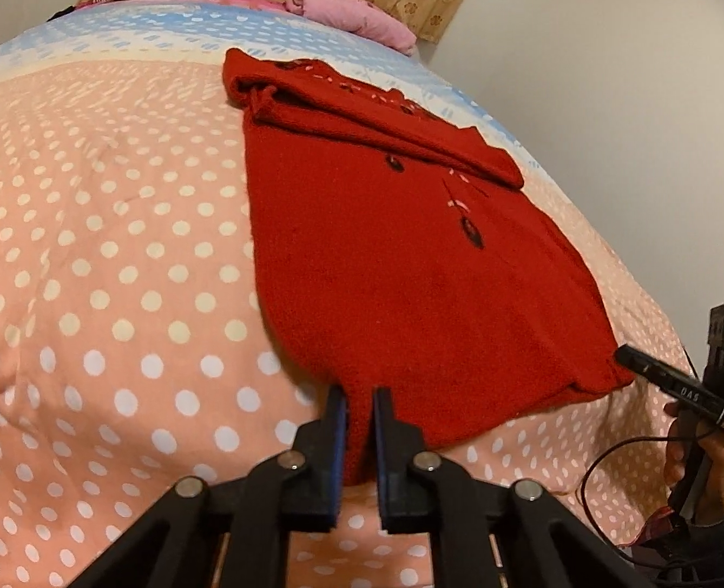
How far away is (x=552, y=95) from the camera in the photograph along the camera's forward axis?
1.25 meters

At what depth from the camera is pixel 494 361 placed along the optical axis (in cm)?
17.2

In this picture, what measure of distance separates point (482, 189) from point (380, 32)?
1.25 meters

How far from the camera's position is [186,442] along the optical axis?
97 mm

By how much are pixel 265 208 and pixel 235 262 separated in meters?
0.04

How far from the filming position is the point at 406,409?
0.13 m

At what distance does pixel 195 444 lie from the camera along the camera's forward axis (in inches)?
3.87

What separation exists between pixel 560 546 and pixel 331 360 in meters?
0.10

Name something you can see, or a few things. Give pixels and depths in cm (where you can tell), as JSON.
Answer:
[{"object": "red knitted sweater", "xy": [395, 268], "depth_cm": 18.2}, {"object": "pink pillow", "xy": [357, 13]}, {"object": "bed cover", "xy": [98, 268], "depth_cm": 11.0}, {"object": "black cable", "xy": [585, 479]}]

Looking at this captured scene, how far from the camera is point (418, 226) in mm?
221

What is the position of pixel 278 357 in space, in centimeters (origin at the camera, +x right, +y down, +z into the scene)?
(-3.3, 2.6, 12.8)

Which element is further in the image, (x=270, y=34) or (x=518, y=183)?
(x=270, y=34)

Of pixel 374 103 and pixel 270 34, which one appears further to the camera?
pixel 270 34

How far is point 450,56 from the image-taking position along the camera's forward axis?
5.392 feet

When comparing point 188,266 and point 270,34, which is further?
point 270,34

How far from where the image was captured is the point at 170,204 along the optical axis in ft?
0.49

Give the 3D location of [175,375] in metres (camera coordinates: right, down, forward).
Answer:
(-0.069, 0.029, 0.106)

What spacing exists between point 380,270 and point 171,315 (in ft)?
0.35
